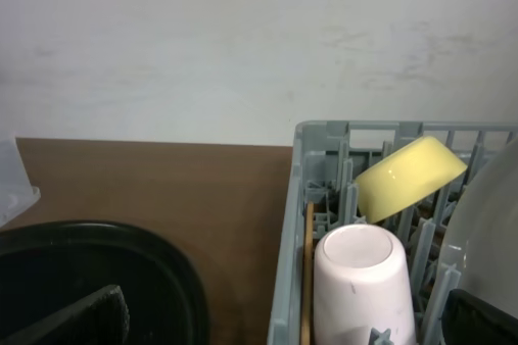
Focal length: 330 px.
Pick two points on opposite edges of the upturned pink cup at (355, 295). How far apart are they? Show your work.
True span ≈ 6.5 cm
Edges: (313, 295), (411, 295)
Apparent span = 411 − 313 = 98 px
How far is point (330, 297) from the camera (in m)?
0.213
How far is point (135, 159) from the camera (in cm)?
59.6
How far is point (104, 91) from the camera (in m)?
0.630
